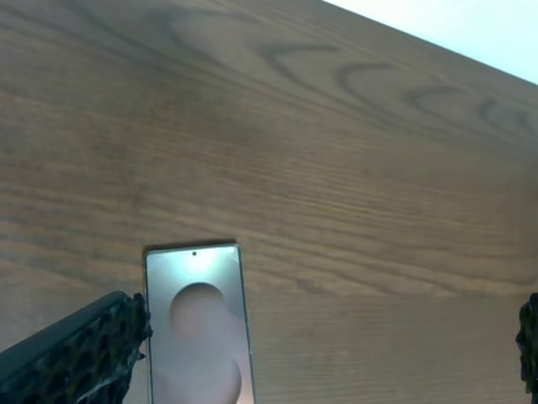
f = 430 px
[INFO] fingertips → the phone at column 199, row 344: 281mm.
